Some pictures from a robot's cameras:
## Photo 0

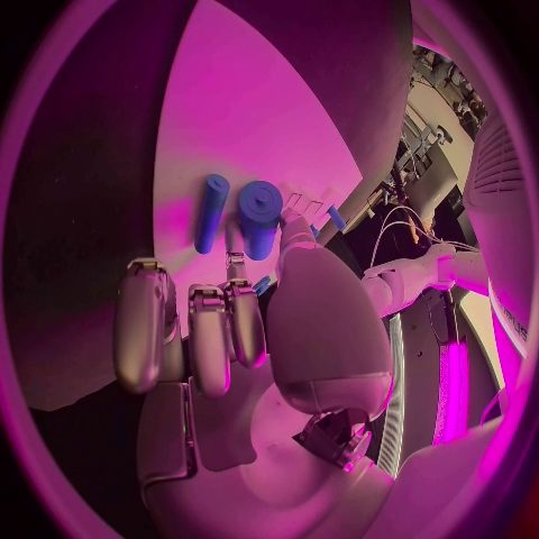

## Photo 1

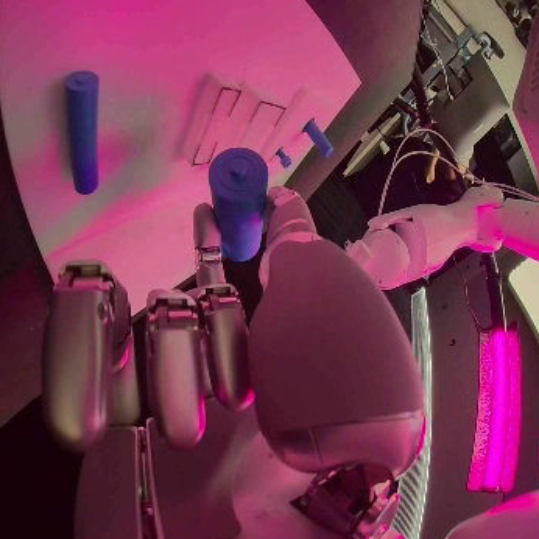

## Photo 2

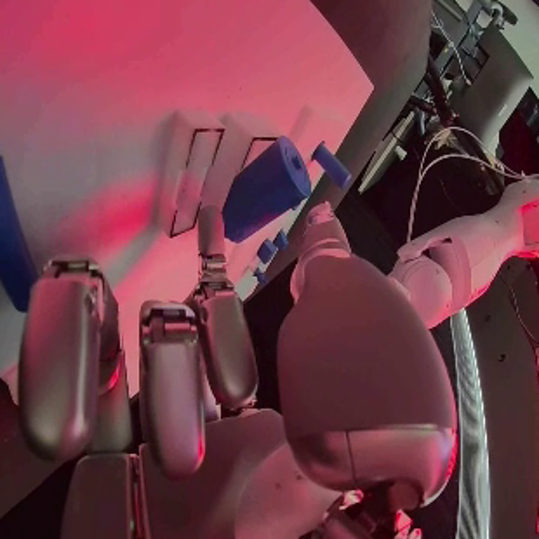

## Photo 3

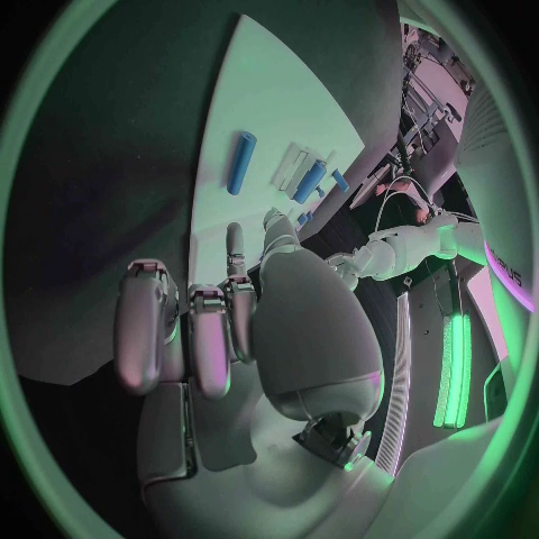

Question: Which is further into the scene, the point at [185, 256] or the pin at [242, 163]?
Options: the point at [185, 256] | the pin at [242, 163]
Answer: the point at [185, 256]

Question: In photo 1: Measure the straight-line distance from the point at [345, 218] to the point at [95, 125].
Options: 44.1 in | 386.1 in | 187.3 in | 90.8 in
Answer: 90.8 in

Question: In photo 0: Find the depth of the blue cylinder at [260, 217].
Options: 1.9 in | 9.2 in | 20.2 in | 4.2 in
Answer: 4.2 in

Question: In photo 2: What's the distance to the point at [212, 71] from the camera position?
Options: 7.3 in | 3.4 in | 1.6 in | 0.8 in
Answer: 3.4 in

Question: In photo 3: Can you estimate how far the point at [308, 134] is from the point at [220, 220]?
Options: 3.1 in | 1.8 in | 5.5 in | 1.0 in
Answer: 5.5 in

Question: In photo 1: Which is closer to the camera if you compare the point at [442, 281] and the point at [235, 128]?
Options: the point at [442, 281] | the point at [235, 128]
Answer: the point at [235, 128]

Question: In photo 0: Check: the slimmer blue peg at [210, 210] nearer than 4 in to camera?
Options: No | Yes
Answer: Yes

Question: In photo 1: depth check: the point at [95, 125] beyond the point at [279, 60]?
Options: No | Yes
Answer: No

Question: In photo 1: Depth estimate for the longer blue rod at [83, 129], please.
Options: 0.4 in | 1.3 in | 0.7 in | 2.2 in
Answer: 2.2 in

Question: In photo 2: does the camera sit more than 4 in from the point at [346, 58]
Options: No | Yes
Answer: Yes

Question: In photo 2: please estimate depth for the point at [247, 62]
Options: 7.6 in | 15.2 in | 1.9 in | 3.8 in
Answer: 3.8 in

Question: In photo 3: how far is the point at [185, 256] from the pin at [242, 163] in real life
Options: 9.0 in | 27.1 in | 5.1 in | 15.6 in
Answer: 5.1 in

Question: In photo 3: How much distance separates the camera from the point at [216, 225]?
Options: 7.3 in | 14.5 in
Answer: 7.3 in

